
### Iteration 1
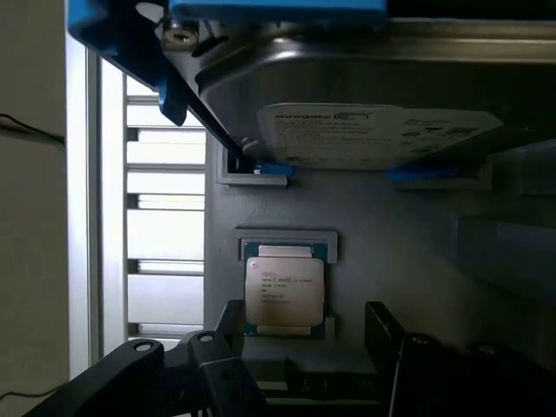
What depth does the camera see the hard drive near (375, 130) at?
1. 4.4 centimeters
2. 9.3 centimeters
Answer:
2
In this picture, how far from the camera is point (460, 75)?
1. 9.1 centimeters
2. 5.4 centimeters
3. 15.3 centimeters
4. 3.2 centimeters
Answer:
2

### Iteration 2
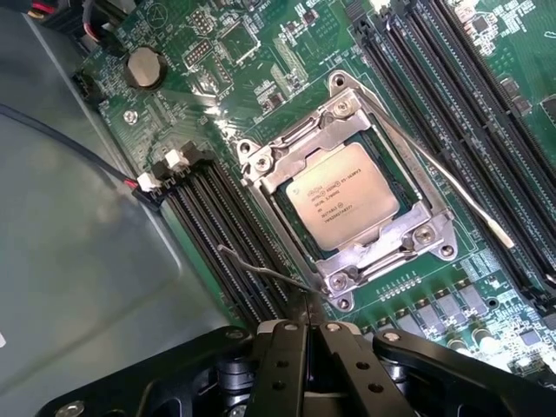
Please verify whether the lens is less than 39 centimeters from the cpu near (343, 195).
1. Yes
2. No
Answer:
1
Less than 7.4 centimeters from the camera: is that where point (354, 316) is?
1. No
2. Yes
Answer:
1
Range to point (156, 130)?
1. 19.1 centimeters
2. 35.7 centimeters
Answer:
1
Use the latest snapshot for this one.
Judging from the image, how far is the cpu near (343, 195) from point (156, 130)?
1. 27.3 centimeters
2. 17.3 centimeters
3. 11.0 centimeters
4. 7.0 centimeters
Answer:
3
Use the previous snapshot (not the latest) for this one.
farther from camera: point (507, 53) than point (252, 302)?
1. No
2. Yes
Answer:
1
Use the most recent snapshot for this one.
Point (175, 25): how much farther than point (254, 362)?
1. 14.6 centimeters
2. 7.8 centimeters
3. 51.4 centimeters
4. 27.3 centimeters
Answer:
2
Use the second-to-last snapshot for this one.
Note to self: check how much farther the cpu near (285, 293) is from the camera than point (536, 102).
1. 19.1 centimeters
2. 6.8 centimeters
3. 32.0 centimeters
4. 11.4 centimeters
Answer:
4
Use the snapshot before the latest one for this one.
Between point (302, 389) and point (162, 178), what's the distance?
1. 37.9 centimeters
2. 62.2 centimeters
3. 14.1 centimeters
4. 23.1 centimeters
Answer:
3
